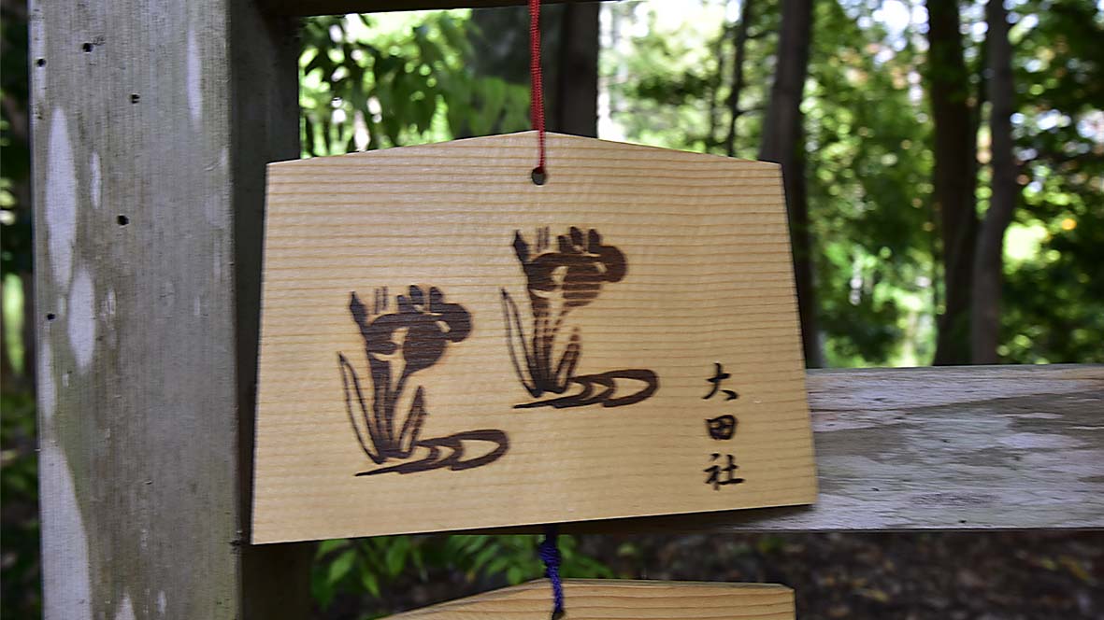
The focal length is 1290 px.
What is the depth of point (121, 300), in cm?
34.9
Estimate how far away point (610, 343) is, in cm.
33.6
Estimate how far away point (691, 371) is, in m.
0.34
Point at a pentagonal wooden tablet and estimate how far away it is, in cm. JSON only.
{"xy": [523, 340], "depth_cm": 33.3}
